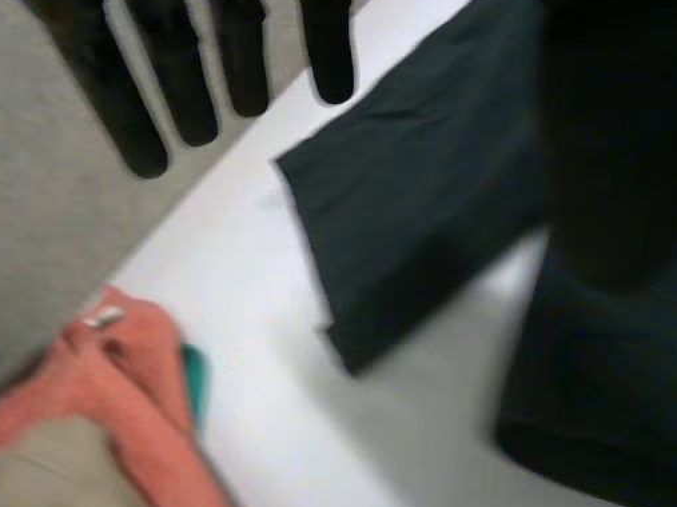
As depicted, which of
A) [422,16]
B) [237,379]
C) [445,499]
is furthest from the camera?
[422,16]

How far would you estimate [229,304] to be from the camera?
0.392 meters

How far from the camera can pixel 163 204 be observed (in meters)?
0.668

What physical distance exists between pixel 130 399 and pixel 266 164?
30.4 centimetres

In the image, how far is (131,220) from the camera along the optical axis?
65.5 cm

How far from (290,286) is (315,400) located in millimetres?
102

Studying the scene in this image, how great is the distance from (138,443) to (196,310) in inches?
5.83

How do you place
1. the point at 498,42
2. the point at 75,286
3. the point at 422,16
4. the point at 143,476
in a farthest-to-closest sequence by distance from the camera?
the point at 75,286, the point at 422,16, the point at 498,42, the point at 143,476

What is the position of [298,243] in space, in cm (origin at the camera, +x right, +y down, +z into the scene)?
(-3.0, -0.8, 38.8)

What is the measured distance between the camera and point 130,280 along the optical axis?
1.954 feet

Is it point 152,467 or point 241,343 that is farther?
point 241,343

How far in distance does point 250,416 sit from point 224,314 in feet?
0.358

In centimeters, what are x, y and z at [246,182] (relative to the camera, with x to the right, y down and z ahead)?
(-9.7, -7.5, 55.0)

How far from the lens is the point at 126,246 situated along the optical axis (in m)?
0.658

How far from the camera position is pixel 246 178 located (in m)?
0.560

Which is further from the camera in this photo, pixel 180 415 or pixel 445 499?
pixel 180 415

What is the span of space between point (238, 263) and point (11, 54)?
37.2 cm

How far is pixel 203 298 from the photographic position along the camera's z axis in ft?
1.399

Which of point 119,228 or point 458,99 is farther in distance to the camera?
point 119,228

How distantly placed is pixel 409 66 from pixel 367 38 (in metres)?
0.182

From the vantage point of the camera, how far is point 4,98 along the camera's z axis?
559 mm

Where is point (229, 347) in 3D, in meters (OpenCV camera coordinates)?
(-0.074, 0.063, 0.353)

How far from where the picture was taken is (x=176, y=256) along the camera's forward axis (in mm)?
539
